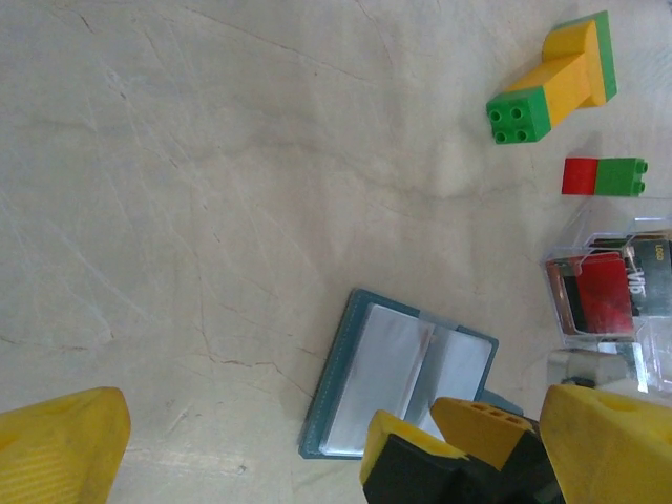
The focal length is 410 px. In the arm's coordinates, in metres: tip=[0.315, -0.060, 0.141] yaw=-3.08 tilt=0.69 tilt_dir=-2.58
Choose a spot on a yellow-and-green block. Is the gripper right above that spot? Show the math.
Yellow-and-green block: at (557, 79)
Where the gripper would land: (178, 299)
Gap right in the picture ≈ 0.246 m
Gap up in the picture ≈ 0.124 m
Picture right, in the arm's axes = (cos(yaw), sin(yaw)) = (cos(-3.08), sin(-3.08)) = (-0.998, -0.062)
Picture up, in the arm's axes = (-sin(yaw), cos(yaw)) = (0.062, -0.998)
Move = gap right × picture right + gap up × picture up = 0.246 × (-0.998, -0.062) + 0.124 × (0.062, -0.998) = (-0.238, -0.139) m
Goal = tip + move = (0.315, -0.060) + (-0.238, -0.139) = (0.077, -0.199) m
Length of the move = √((-0.238)² + (-0.139)²) = 0.276 m
Lined up (within 0.02 m)? 0.276 ≥ 0.02, so no
